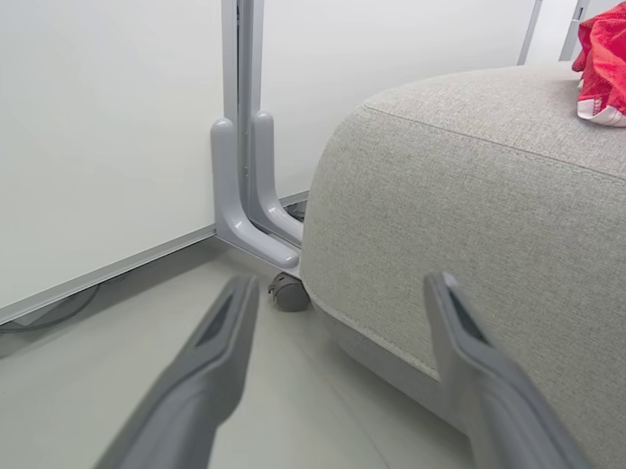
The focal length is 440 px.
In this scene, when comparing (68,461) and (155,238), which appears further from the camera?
(155,238)

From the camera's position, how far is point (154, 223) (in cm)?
63.2

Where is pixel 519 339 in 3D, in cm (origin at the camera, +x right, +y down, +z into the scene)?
(16.1, 8.2, 32.5)

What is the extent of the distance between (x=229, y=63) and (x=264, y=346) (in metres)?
0.390

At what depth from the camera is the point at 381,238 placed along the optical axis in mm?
397

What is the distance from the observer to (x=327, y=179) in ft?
1.455

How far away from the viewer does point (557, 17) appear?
126.5 cm

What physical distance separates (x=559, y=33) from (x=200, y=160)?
1207mm

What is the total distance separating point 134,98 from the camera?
54.4cm

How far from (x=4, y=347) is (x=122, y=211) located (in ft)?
0.735

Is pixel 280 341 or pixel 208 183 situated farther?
pixel 208 183

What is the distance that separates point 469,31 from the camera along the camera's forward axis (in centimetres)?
109.8

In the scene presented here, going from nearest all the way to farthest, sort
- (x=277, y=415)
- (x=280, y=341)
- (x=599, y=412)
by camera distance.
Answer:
(x=599, y=412) → (x=277, y=415) → (x=280, y=341)

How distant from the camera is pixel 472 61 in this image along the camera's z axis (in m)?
1.184

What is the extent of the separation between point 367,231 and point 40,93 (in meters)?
0.358

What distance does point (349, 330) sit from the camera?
0.476m

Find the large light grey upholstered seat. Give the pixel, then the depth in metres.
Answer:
(590, 258), 0.278 metres

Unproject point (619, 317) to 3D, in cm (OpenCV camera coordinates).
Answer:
(20.4, 5.5, 27.1)
